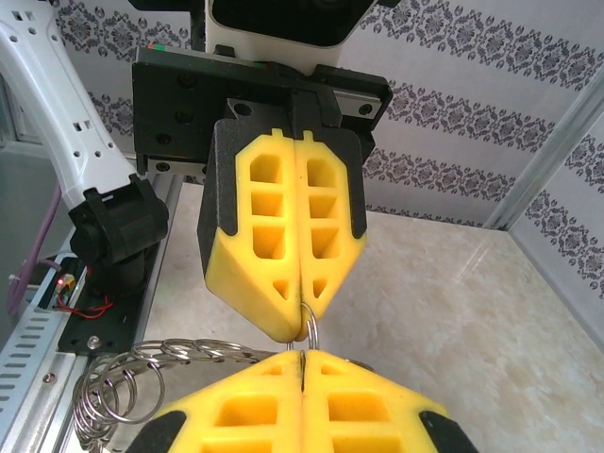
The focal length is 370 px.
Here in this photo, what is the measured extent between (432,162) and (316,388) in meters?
0.779

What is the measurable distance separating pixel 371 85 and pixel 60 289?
440 mm

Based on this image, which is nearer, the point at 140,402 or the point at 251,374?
the point at 251,374

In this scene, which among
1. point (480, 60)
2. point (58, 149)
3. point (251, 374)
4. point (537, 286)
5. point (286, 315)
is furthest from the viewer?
point (537, 286)

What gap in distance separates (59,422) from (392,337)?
39.1 centimetres

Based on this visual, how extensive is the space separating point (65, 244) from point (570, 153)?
0.929m

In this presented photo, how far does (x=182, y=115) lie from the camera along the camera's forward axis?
13.3cm

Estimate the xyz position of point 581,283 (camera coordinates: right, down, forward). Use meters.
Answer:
(0.532, 0.101, 0.698)

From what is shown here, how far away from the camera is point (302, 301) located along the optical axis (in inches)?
4.43

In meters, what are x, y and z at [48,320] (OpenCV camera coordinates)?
(-0.280, 0.099, 0.405)

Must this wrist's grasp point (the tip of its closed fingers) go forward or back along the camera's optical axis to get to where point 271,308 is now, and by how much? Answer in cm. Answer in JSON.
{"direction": "forward", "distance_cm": 1.8}

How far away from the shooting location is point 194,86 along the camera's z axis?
0.408ft

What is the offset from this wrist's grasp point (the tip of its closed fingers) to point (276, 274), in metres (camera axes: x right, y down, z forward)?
(-0.008, -0.022, 0.018)

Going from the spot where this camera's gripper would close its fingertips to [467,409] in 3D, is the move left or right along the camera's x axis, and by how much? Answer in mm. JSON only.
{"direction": "right", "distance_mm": 206}

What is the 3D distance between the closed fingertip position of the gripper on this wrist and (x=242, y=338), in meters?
0.379

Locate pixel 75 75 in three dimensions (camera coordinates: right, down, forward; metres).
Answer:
(-0.224, -0.153, 0.363)

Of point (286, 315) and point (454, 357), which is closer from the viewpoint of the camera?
point (286, 315)

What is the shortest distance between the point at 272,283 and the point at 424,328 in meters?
0.490

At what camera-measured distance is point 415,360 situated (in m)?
0.495

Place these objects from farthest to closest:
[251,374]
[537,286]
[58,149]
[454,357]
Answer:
[537,286] → [454,357] → [58,149] → [251,374]

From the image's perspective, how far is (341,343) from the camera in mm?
485

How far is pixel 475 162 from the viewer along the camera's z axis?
2.599 ft

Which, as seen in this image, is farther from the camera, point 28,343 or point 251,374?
point 28,343

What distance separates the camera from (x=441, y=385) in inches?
18.71

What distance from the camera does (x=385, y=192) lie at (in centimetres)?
81.6

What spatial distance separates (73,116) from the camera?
1.153 feet

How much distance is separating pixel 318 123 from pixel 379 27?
0.564m
